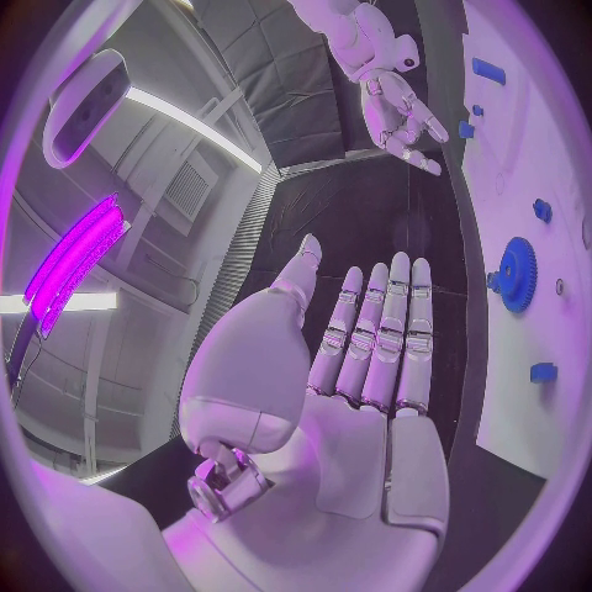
<question>In terms of distance to the camera, which is greater: the surface at (328, 228) or the surface at (232, 162)?</question>
<answer>surface at (232, 162)</answer>
<question>Checking: how far is the surface at (279, 146) from my camera right now, in centimeters?</question>
<answer>107</answer>
<question>The surface at (173, 191) — depth, in centimeters?</question>
<answer>145</answer>
